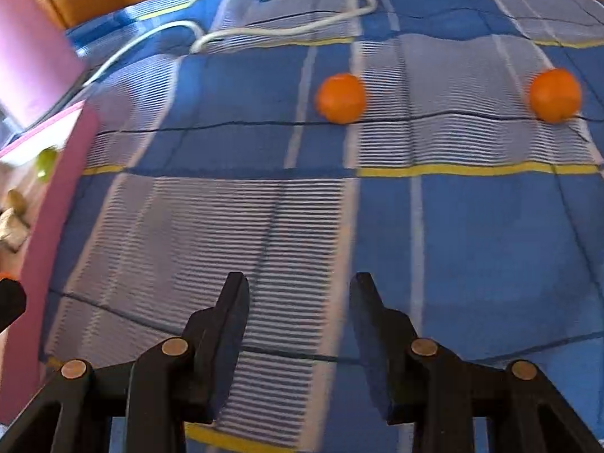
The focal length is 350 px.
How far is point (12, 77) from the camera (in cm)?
29.9
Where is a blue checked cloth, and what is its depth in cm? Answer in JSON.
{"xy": [590, 247], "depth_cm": 12.9}
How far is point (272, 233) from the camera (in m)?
0.19
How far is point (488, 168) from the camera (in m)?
0.18
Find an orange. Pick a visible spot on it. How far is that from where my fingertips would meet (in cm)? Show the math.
Where the fingertips would meet: pixel (300, 283), depth ≈ 12.9 cm
Orange: pixel (341, 100), depth ≈ 21.6 cm
Ahead = object depth − fingertip depth = 21.6 − 12.9 = 8.7 cm
Right of the fingertips ≈ 2.7 cm
Down from the fingertips ≈ -9.3 cm
Straight-line distance = √(ahead² + right² + down²) = √(8.7² + 2.7² + (-9.3)²) = 13.0 cm
